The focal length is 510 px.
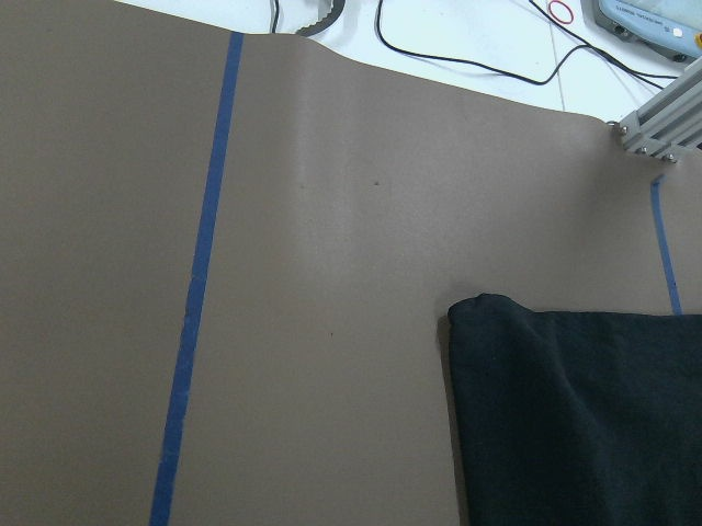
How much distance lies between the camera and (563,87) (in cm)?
66.7

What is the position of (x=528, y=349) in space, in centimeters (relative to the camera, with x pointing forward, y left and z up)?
(36.1, -12.5, -5.9)

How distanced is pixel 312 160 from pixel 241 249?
9.1 centimetres

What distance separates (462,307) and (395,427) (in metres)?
0.098

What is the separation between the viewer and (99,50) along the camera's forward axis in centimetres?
36.6

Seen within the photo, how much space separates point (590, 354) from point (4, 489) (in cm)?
38.7

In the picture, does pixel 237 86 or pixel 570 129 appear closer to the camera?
pixel 237 86

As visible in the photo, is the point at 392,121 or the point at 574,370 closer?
the point at 574,370

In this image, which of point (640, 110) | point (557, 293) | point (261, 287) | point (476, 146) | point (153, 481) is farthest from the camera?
point (640, 110)

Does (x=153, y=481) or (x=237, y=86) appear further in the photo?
(x=237, y=86)

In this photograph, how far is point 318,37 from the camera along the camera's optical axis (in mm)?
570

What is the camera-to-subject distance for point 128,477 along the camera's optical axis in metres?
0.279

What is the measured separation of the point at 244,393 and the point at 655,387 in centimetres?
31.5

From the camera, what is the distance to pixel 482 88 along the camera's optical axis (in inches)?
24.54

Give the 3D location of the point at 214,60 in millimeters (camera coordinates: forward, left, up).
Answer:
(392, 105, 158)

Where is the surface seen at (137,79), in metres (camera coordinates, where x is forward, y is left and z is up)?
(0.367, 0.154, 0.134)

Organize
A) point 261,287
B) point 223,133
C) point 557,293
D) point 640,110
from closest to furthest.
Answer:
point 261,287 < point 223,133 < point 557,293 < point 640,110

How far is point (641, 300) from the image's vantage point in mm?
433

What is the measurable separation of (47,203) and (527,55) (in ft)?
1.956

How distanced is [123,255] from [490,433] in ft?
0.876

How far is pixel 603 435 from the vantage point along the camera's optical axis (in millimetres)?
364

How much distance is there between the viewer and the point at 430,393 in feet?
1.145

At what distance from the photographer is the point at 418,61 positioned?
0.608 meters
